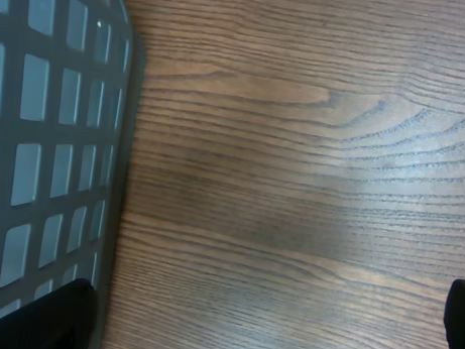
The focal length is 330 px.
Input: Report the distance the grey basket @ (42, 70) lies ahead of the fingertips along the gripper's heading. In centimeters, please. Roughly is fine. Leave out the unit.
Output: 8
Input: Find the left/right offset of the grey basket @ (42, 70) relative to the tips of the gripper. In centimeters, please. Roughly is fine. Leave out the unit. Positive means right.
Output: -10
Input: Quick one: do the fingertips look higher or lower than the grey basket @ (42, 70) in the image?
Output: lower
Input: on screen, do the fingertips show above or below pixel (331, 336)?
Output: above
